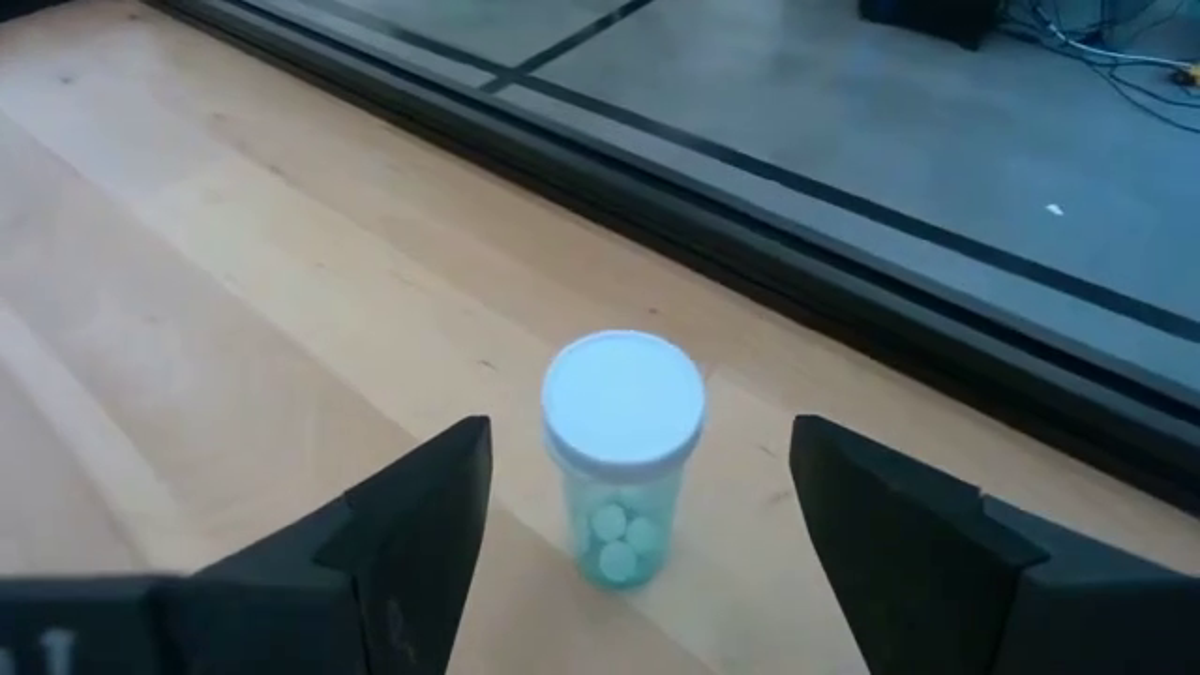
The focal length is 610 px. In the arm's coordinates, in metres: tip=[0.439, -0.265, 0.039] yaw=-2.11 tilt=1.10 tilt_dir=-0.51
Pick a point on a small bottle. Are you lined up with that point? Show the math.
Small bottle: at (623, 456)
Where the gripper would land if it went straight down: (661, 437)
Gap right in the image ≈ -0.007 m
Gap up in the image ≈ -0.012 m
Image right, in the arm's axes = (cos(yaw), sin(yaw)) = (cos(-2.11), sin(-2.11)) = (-0.513, -0.858)
Image up, in the arm's axes = (-sin(yaw), cos(yaw)) = (0.858, -0.513)
Move = gap right · image right + gap up · image up = -0.007 · (-0.513, -0.858) + (-0.012) · (0.858, -0.513) = (-0.007, 0.012) m
Goal = tip + move = (0.439, -0.265) + (-0.007, 0.012) = (0.432, -0.253) m
Length of the move = √((-0.007)² + 0.012²) = 0.014 m
Lined up (within 0.02 m)? 0.014 < 0.02, so yes
